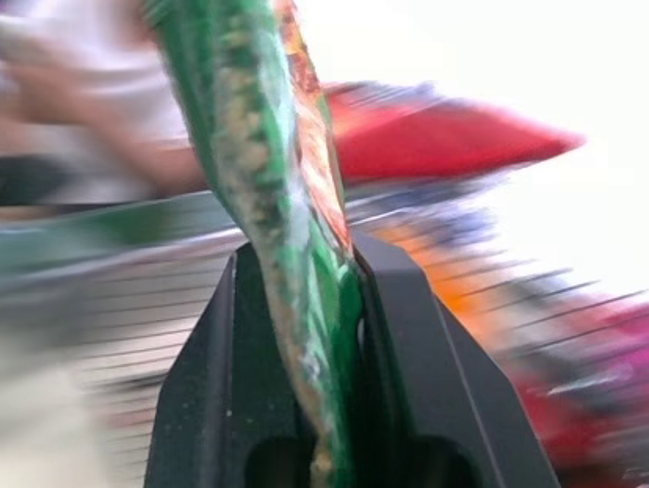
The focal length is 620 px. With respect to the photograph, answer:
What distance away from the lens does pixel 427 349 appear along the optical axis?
0.068 meters

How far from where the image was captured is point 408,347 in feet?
0.221

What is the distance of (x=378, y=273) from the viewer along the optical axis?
0.075 meters

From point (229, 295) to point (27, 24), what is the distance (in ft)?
2.826

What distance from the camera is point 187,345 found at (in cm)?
7.0

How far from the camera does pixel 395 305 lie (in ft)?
0.236

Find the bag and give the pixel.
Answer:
[242, 77]

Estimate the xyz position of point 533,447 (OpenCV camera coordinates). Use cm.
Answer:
(2.0, 2.0, 6.4)

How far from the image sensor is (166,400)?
0.214 feet

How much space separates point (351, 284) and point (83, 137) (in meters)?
0.868

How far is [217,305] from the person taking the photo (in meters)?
0.073

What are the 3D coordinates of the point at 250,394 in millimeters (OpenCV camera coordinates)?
(-7, 15, 61)

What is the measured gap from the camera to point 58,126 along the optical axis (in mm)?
829

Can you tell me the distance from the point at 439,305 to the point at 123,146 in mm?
872
